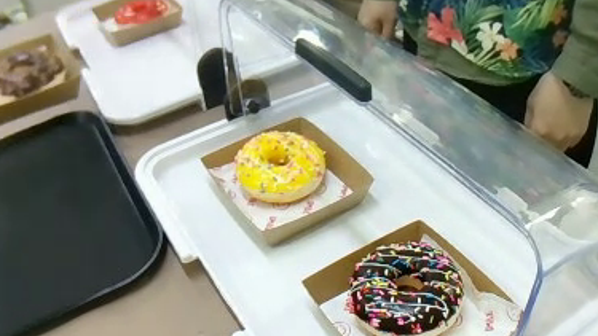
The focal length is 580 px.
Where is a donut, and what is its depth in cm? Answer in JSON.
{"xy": [407, 287], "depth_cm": 45.8}
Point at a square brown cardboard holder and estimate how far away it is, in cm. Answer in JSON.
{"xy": [340, 161], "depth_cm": 61.0}
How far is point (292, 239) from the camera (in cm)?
55.4
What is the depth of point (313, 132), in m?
0.644
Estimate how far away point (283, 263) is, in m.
0.535
